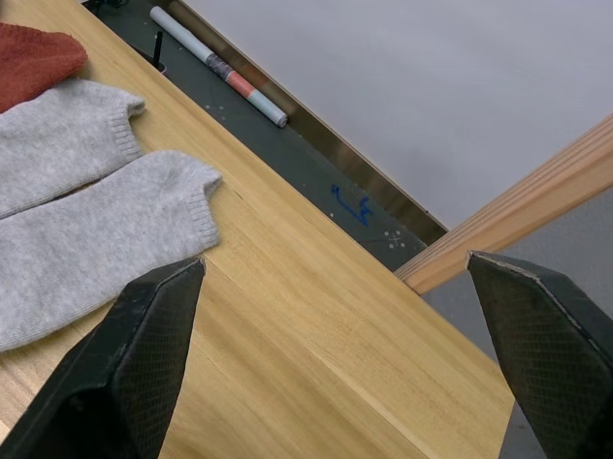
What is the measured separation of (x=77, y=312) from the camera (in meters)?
0.21

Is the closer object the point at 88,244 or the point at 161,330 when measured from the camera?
the point at 161,330

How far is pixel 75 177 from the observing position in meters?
0.26

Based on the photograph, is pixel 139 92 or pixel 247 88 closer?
pixel 139 92

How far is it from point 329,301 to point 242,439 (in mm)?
107

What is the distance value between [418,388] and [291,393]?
94 mm

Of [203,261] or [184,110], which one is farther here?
[184,110]

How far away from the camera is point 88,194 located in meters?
0.26

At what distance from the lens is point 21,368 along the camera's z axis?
0.19 metres

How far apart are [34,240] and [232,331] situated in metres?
0.13

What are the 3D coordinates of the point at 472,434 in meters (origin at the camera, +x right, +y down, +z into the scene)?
(0.117, 0.145, 0.267)

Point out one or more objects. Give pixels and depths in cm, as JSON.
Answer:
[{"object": "grey socks", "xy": [83, 219], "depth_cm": 24.5}]

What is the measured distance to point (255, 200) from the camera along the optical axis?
30.1cm

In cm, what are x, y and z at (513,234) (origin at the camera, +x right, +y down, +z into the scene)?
(14.0, 0.4, 25.6)

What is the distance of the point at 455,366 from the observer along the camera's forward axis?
0.29 metres

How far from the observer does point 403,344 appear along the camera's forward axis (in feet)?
0.94

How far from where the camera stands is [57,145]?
26.5 centimetres

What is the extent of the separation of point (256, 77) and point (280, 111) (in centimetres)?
13.6
